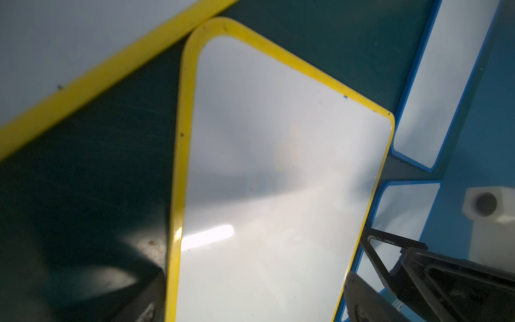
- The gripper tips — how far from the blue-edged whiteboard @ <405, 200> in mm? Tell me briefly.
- The blue-edged whiteboard @ <405, 200> is 287mm away.
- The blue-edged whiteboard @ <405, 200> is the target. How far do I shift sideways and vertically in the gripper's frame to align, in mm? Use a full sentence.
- It's 227mm to the right and 72mm down in the gripper's frame.
